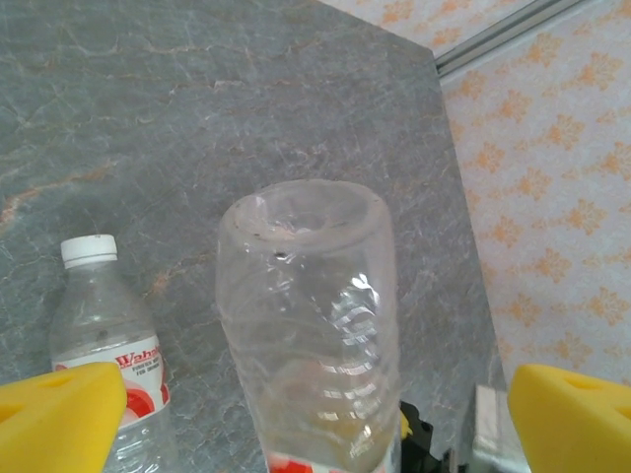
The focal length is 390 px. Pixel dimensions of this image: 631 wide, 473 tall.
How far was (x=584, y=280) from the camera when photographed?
0.609m

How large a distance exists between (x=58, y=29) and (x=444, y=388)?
0.595 m

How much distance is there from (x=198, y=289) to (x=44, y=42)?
0.741 feet

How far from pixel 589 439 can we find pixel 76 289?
0.263 m

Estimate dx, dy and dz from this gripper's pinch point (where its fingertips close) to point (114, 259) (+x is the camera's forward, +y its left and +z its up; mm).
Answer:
(170, 135, 19)

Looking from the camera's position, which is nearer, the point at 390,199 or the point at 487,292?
the point at 390,199

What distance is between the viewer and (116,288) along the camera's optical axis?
0.839ft

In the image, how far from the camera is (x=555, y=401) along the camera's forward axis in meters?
0.077

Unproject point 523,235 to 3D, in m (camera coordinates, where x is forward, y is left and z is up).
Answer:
(0.676, -0.373, 0.004)

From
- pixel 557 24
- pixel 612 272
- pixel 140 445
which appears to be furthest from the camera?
pixel 557 24

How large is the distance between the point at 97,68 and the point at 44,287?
0.593 feet

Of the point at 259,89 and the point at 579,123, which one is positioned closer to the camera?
the point at 259,89

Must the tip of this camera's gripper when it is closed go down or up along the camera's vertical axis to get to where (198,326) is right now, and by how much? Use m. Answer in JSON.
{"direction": "down", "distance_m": 0.042}

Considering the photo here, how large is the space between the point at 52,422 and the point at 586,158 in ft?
2.391

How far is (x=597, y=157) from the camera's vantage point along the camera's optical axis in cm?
58.7

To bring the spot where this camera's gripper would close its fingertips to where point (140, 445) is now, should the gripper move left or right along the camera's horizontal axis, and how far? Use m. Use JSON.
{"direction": "left", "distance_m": 0.105}

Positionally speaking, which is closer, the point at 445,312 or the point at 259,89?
the point at 259,89

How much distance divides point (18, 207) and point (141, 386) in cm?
15.2

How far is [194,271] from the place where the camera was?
0.340m

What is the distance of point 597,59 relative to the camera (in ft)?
1.905

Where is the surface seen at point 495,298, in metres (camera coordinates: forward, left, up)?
(0.717, -0.343, -0.113)

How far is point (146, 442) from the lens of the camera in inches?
9.38

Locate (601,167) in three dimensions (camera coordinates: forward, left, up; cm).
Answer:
(58.5, -44.4, 10.7)

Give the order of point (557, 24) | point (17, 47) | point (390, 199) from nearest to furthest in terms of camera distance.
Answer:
point (17, 47) → point (390, 199) → point (557, 24)

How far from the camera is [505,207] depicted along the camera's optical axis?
698 mm

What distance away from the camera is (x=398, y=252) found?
535 mm

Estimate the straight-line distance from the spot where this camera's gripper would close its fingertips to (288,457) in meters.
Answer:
0.094
